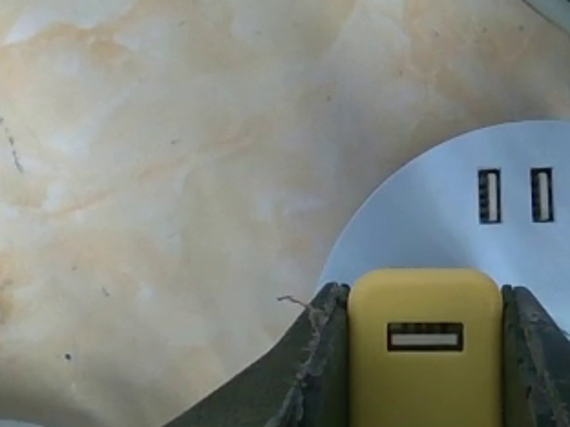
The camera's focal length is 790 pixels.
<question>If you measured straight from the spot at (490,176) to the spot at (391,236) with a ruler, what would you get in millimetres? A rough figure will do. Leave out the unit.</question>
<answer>26</answer>
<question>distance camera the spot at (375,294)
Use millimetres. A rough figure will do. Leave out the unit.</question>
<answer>129</answer>
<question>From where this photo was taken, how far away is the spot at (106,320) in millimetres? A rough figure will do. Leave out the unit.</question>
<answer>194</answer>
